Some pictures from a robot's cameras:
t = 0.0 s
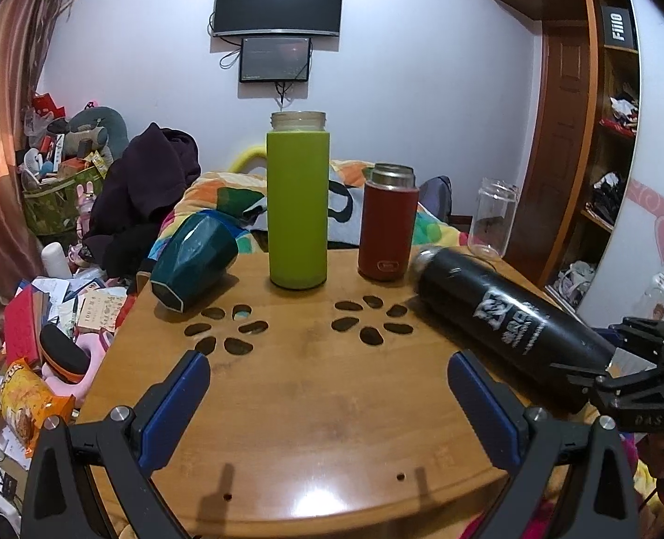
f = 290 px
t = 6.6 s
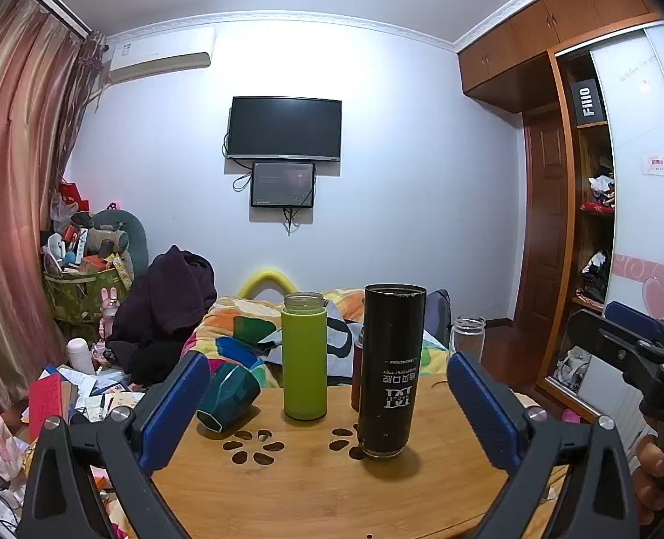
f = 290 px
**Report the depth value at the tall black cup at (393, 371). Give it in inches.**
10.3 inches

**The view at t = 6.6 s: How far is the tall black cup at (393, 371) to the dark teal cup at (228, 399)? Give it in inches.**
8.5 inches

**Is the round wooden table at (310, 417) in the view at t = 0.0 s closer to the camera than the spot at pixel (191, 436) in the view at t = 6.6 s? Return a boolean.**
true

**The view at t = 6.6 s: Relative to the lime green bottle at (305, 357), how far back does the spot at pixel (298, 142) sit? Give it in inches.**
52.4 inches

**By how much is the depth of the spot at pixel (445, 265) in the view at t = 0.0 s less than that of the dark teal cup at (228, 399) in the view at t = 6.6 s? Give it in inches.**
3.4 inches

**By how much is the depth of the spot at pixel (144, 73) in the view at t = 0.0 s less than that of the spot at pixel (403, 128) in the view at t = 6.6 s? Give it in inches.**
28.1 inches

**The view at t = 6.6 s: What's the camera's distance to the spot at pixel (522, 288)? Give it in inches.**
85.4 inches

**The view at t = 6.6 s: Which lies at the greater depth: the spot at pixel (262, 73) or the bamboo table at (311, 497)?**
the spot at pixel (262, 73)

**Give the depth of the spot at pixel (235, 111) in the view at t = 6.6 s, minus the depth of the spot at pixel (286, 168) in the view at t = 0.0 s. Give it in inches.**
52.4 inches

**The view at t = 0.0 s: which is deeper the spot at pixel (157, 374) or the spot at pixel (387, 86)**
the spot at pixel (387, 86)

